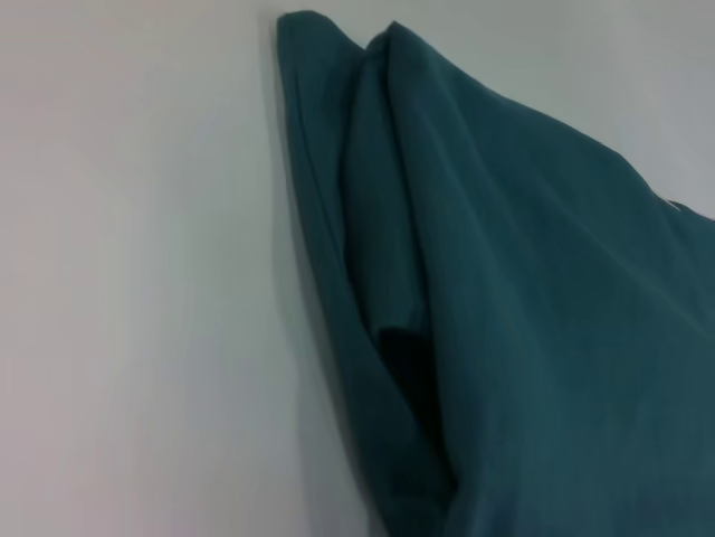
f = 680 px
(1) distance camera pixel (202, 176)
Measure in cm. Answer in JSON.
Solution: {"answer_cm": 22.7}
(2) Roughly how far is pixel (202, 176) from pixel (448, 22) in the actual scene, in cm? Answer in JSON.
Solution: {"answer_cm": 22.2}
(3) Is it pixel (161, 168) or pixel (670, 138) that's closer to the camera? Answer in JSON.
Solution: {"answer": "pixel (161, 168)"}
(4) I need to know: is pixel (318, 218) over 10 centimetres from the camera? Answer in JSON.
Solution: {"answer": true}
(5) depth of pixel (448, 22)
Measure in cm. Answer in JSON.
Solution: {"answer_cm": 39.0}
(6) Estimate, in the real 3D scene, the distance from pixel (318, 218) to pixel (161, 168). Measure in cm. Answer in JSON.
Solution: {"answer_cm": 5.7}
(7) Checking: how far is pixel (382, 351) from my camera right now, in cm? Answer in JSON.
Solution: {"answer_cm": 22.7}
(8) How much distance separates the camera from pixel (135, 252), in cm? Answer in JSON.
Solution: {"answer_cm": 19.9}
